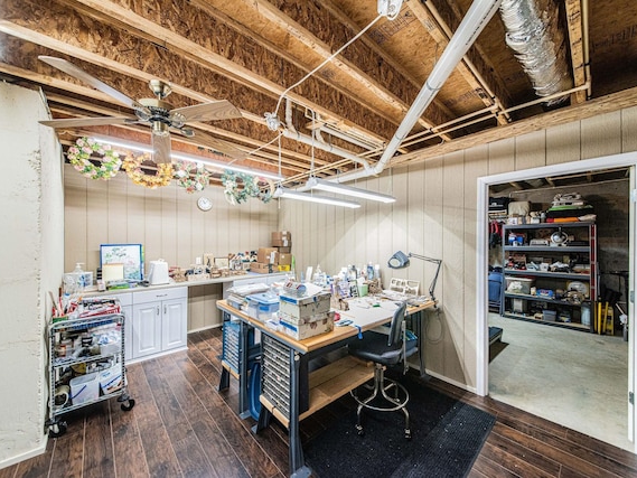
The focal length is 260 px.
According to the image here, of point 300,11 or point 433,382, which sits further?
point 433,382

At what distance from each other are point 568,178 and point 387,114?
15.8ft

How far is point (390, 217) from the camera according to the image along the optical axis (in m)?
3.65

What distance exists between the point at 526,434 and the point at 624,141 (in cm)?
249

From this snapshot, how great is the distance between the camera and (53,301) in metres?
2.34

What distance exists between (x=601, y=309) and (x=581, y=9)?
5583 millimetres

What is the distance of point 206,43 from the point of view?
4.93 ft

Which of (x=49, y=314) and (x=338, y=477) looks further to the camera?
(x=49, y=314)

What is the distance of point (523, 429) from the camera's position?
7.49 feet

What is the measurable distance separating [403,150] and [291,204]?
2842 millimetres

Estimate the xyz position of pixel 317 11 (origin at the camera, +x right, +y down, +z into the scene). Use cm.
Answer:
(-1, -128, 145)

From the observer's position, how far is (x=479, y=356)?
2.77 metres

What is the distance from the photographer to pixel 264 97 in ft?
7.75

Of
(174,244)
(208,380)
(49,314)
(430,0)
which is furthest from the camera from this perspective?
(174,244)

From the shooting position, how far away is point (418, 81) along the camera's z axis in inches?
87.8

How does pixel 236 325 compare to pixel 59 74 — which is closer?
pixel 59 74

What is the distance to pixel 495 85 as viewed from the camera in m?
2.08

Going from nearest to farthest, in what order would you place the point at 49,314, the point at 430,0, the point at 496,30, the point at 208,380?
the point at 430,0 → the point at 496,30 → the point at 49,314 → the point at 208,380

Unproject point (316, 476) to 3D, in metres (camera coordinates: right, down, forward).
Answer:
(-0.02, 1.65, 1.79)

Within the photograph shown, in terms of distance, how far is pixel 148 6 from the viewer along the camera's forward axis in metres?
1.28

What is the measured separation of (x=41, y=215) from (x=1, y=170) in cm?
37

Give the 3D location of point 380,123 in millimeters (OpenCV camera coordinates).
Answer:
(672, -1273, 2863)

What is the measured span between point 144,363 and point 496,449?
391 cm
